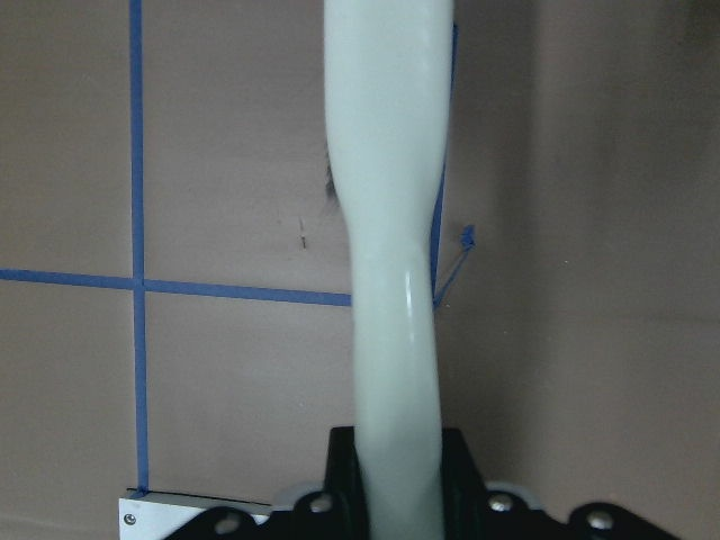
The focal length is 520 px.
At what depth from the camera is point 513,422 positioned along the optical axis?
16.71 inches

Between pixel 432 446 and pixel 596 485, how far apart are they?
0.36m

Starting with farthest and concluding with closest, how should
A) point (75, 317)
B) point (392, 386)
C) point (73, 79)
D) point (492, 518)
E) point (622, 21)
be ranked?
point (75, 317), point (73, 79), point (622, 21), point (392, 386), point (492, 518)

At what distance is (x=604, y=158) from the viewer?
0.39 metres

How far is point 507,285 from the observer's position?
1.337 feet

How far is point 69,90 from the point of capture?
418 mm

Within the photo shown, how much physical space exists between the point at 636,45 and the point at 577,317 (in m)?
0.20

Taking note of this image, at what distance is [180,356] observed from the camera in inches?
17.57

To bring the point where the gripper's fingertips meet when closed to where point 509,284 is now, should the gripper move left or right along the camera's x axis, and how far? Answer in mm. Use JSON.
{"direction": "right", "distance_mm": 102}

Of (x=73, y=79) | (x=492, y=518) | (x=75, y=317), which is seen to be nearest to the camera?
(x=492, y=518)

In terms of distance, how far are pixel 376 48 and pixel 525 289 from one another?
0.30 metres

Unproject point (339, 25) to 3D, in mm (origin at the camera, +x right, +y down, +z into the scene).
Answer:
(-7, -70, 147)

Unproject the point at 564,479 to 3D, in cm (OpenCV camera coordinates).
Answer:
(16.5, 17.0, 42.7)

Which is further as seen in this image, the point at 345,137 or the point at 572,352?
the point at 572,352

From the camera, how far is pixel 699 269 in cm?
39.0

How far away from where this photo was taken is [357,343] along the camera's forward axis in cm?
14.6

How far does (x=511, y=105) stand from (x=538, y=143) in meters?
0.04

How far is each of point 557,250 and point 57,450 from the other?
46.8 cm

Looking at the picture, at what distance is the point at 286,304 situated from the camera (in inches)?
16.89

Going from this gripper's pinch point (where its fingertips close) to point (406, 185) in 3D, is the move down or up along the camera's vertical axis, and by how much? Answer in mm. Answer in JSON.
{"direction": "up", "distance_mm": 82}

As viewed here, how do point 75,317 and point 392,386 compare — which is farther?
point 75,317

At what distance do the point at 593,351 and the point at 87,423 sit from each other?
0.44m

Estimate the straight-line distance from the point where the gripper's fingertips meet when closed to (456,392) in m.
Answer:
0.28

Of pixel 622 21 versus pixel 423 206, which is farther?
pixel 622 21

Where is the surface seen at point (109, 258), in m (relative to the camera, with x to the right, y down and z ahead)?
(-0.213, -0.012, 0.438)

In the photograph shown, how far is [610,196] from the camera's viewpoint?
0.39 m

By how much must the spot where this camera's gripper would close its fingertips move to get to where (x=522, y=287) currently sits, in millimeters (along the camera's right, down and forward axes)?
(112, -46, 246)
